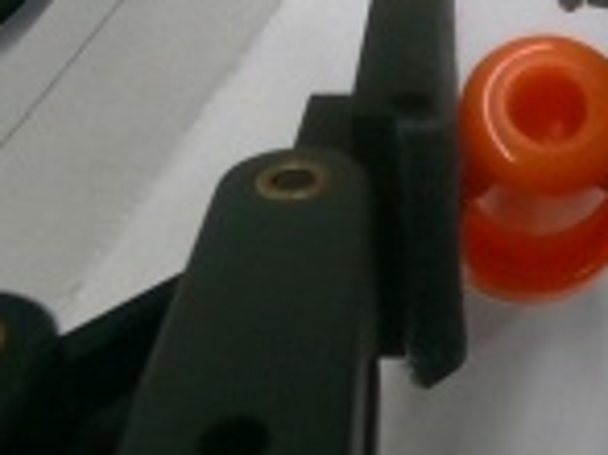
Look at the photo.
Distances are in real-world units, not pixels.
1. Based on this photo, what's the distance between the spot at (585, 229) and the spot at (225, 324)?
5.5 centimetres
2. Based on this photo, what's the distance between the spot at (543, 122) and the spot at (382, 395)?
4.1 centimetres
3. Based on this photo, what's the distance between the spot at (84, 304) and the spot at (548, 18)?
8.1 centimetres
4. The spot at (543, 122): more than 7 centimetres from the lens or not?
yes
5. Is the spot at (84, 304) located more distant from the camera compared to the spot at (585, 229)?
yes
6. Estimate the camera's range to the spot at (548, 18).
14.0 centimetres
